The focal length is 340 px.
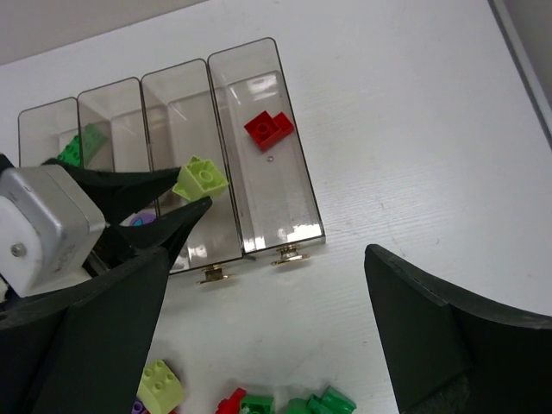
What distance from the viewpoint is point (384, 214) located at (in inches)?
14.54

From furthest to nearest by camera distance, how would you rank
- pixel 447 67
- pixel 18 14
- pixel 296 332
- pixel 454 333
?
pixel 18 14 → pixel 447 67 → pixel 296 332 → pixel 454 333

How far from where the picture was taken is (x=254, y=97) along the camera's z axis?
0.42m

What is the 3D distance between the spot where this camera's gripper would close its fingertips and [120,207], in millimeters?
171

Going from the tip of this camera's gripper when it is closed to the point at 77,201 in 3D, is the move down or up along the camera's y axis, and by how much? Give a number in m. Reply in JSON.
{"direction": "up", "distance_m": 0.023}

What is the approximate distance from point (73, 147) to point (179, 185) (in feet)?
0.72

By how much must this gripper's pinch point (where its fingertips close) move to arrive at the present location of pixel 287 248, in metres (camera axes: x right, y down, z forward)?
(0.015, 0.020, 0.194)

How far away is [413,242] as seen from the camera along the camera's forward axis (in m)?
0.36

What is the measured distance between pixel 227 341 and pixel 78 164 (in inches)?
11.25

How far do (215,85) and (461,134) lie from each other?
11.60 inches

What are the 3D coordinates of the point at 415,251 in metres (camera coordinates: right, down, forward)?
(0.145, 0.044, 0.357)

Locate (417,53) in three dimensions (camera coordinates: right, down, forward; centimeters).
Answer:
(16.5, -18.4, 39.9)

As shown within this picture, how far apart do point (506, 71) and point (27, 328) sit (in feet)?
1.55

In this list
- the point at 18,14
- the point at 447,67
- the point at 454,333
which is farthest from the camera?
the point at 18,14

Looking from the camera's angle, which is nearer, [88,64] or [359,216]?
[359,216]

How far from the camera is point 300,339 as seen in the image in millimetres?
358

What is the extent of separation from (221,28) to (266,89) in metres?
0.11

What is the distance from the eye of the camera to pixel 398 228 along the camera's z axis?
364 mm

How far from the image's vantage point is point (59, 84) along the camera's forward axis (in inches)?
18.31

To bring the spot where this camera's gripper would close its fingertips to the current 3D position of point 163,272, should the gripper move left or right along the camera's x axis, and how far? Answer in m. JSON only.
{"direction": "left", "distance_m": 0.043}

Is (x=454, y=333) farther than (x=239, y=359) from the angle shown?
No

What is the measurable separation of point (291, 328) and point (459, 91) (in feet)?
1.06

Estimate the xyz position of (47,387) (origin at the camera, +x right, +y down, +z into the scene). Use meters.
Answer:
(-0.049, 0.038, 0.071)

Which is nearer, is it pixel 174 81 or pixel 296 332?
pixel 296 332

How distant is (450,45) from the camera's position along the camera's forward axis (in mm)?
395

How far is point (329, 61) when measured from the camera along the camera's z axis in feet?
1.36

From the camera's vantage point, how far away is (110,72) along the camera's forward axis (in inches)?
17.99
